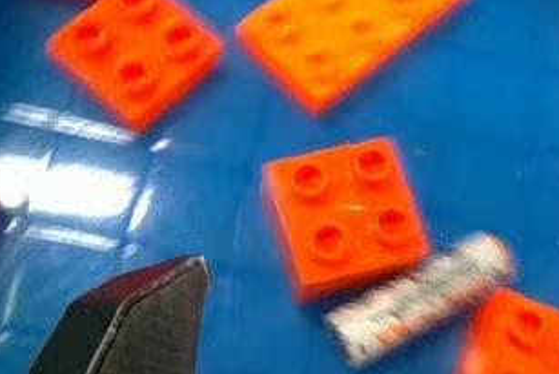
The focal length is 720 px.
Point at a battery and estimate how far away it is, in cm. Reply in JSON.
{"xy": [461, 276], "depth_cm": 16.6}
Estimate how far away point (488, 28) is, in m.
0.205
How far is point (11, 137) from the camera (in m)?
0.173
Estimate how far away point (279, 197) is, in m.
0.168
